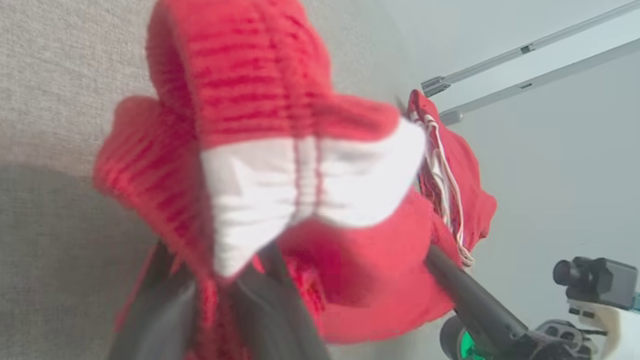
Input: Which of point 5,73 and point 634,350 is at the greater distance from the camera?
Output: I think point 634,350.
Input: Which of point 495,134 and point 56,205 is at the greater distance from the camera?
Output: I think point 495,134.
Input: Between point 5,73 and point 504,111, how far is it (m)?
Output: I'd say 1.52 metres.
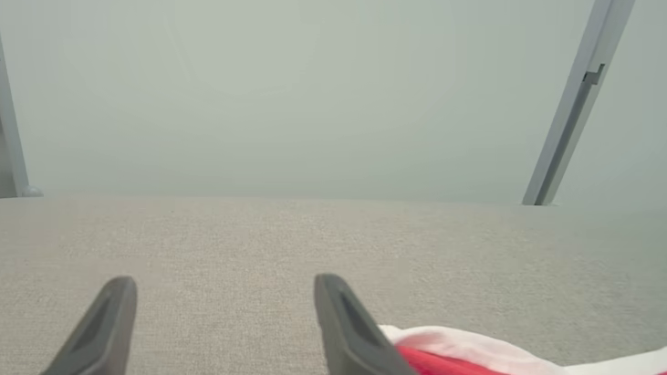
Input: Which of point 397,25 and point 661,210 is at the greater distance from the camera?
Output: I think point 661,210.
Input: Which of point 501,272 and point 392,175 is at the greater distance from the camera?
Output: I think point 392,175.
Input: Between point 661,210 and point 647,8, how far is it (m)?
Output: I'd say 0.41 metres.
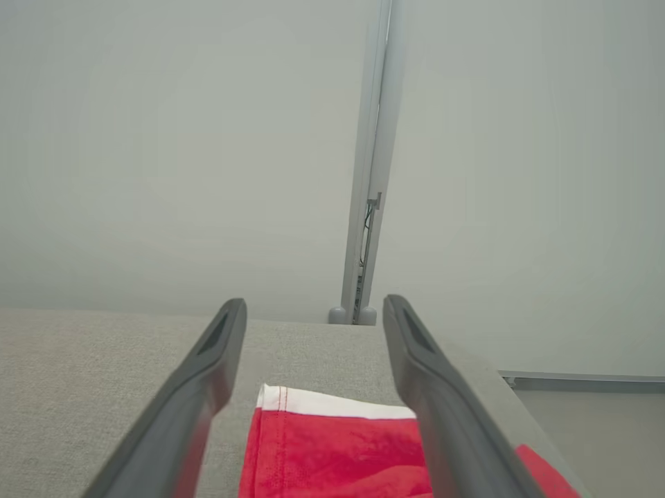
Input: Which of point 70,447 and point 623,186 is at the greater distance from the camera?
Output: I think point 623,186.
Input: Which of point 660,346 and point 76,448 is at the greater distance from the camera?
Output: I think point 660,346.
Input: Between point 76,448 and point 623,186, how far is it (m)?
Output: I'd say 0.91 metres.
